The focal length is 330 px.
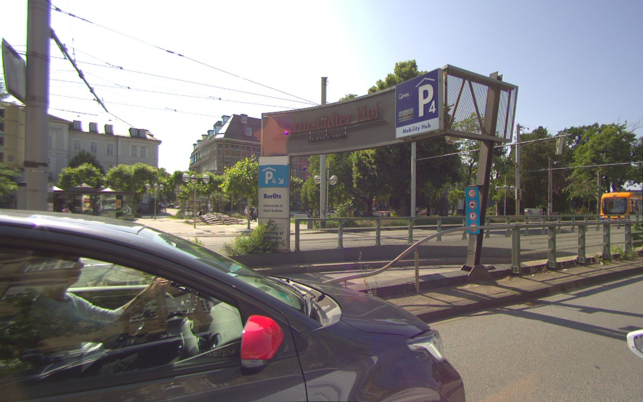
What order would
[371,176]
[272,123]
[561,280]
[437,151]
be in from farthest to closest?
1. [371,176]
2. [437,151]
3. [272,123]
4. [561,280]

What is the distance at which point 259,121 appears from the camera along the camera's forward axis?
30.6 feet

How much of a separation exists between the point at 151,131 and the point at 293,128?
7166 cm

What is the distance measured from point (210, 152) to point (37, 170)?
72.6m

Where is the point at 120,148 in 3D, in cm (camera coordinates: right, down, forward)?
(-3816, -984, 6175)

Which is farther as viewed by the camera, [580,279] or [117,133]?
[117,133]

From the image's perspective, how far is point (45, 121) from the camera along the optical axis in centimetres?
655

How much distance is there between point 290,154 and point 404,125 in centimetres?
367

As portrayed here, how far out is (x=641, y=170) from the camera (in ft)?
184

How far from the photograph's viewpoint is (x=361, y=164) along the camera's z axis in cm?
3219

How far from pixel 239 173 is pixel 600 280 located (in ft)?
65.0

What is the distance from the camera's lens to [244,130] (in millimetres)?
74628

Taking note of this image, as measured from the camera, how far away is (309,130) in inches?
336

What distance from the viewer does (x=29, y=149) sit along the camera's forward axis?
632 centimetres

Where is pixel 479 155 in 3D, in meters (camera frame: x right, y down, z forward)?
(3.23, -0.95, 6.87)

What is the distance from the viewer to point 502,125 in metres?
7.09

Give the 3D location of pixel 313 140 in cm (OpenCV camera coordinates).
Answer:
(-27, -157, 861)

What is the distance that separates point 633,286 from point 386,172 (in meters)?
23.6

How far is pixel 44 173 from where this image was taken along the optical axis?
657 cm

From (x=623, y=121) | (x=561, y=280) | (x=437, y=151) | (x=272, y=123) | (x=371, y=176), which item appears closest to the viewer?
(x=561, y=280)

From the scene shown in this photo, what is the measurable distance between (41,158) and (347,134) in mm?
6279

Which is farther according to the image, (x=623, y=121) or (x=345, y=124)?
(x=623, y=121)

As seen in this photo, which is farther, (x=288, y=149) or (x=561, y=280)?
(x=288, y=149)
